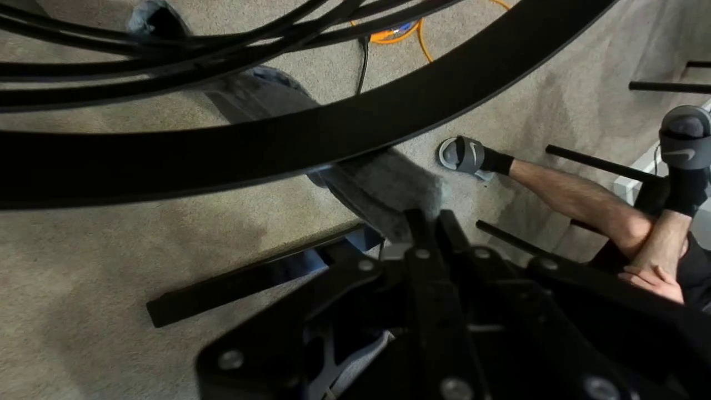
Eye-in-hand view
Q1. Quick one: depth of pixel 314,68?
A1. 114.9 cm, roughly.

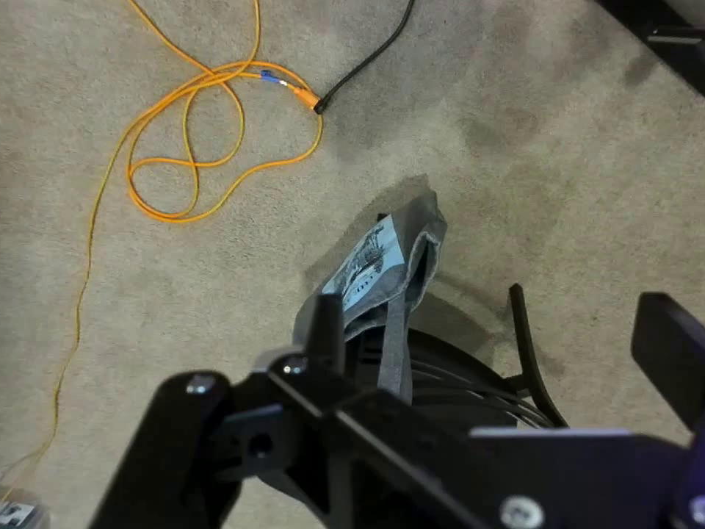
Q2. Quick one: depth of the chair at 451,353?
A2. 106.2 cm, roughly.

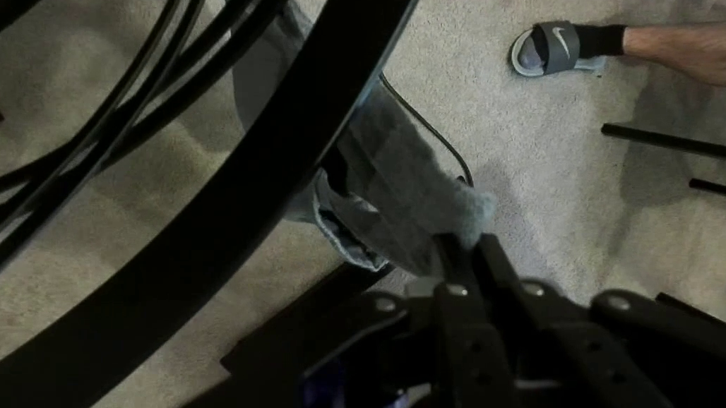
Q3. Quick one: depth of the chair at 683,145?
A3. 122.4 cm, roughly.

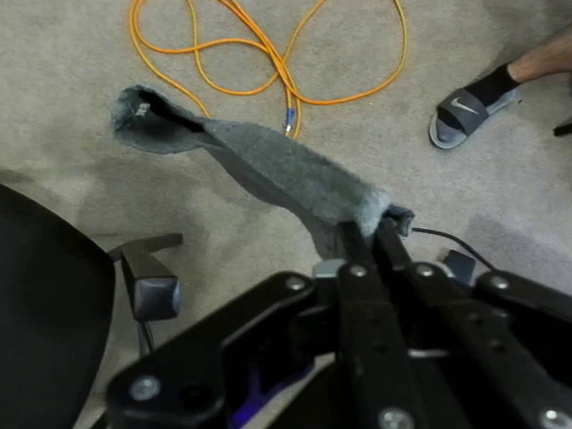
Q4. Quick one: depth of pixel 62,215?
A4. 120.4 cm, roughly.

